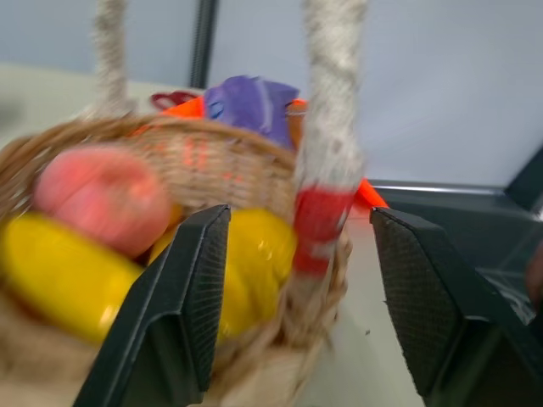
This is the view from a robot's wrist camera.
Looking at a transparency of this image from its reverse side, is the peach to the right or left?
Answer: right
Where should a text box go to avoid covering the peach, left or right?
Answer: right
